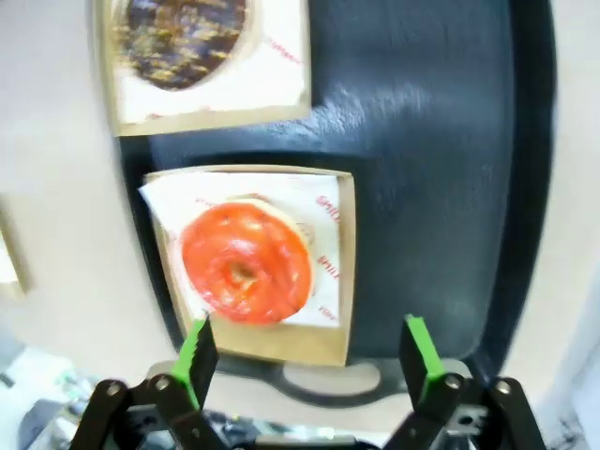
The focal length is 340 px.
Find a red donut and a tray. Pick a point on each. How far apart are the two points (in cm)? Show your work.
Red donut: pixel (247, 263), depth ~ 21.6 cm
Tray: pixel (422, 140), depth ~ 19.6 cm
Difference in the image plane ~ 13.4 cm
Depth difference = 21.6 - 19.6 = 2.0 cm
Distance = sqrt(difference in the image plane**2 + depth difference**2) = sqrt(13.4**2 + 2.0**2) = 13.5 cm
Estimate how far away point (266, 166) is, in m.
0.197
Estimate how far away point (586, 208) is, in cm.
18.8
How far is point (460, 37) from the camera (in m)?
0.163
